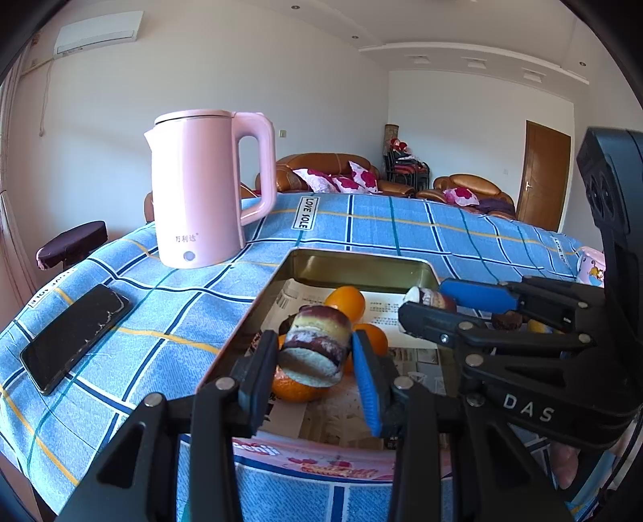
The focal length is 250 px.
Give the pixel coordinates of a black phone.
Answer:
(76,337)

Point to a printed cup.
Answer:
(591, 265)

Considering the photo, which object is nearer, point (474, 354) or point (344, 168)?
point (474, 354)

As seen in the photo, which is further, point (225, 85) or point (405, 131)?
point (405, 131)

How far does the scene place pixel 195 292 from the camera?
24.4 centimetres

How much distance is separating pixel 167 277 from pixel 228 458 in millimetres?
291

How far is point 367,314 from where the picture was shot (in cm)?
23.4

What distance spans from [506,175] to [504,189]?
24.7cm

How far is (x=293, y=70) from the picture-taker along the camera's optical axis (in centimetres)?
217.3

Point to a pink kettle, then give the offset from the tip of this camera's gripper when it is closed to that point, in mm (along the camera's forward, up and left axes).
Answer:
[201,189], offset (150, 145, 146)

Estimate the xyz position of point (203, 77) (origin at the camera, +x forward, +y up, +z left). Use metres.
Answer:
(1.550, 1.835, 1.027)

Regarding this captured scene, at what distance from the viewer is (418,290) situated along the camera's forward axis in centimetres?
14.7

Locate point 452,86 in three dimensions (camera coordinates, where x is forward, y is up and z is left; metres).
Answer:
(2.771, 3.233, -2.363)

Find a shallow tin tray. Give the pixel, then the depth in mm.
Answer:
(362, 257), 252 mm

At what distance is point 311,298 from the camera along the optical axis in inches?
9.99

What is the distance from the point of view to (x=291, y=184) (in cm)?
228.9

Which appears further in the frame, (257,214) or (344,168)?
(344,168)

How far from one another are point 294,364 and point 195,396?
0.052m

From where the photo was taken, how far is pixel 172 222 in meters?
0.284

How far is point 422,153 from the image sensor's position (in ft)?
11.986

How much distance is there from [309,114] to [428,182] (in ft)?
7.639
